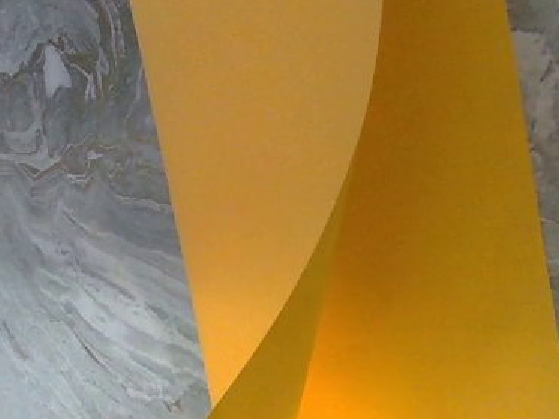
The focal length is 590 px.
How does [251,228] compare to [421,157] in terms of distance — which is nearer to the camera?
[421,157]

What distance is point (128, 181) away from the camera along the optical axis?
0.19 meters

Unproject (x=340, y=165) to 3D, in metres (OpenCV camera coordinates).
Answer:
(0.012, -0.009, 0.123)

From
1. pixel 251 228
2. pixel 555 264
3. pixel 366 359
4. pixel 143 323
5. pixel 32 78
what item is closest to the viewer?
pixel 555 264

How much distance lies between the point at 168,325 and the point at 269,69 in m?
0.09

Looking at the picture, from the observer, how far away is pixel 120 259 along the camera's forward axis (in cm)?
20.1

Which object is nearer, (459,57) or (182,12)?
(459,57)

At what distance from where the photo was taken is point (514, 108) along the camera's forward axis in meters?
0.10

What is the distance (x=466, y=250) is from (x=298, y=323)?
0.134ft

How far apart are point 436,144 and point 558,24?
0.03 metres

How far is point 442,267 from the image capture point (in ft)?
0.36

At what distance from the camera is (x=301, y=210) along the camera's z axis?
13.3cm

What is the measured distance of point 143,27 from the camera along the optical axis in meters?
0.17

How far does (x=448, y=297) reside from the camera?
4.31 inches

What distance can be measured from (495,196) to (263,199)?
56 mm

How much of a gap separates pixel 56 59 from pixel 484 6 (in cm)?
15.9

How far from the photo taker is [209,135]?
0.499 ft

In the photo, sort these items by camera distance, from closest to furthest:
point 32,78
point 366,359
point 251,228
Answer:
point 366,359
point 251,228
point 32,78

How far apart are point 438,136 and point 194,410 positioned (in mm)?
123

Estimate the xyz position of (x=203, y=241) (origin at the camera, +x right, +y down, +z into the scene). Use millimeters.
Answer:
(-21, 9, 163)

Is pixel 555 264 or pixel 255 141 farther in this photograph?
pixel 255 141

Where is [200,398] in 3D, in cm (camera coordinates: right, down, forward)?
(-2.5, 6.1, 18.1)

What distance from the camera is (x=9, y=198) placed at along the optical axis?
271 millimetres
